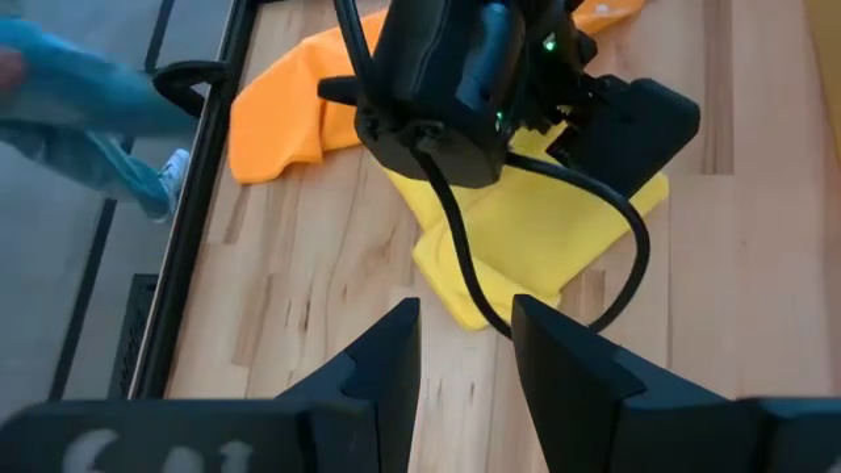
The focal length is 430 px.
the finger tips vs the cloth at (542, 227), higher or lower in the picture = lower
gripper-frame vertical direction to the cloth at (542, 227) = down
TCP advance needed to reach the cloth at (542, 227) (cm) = 24
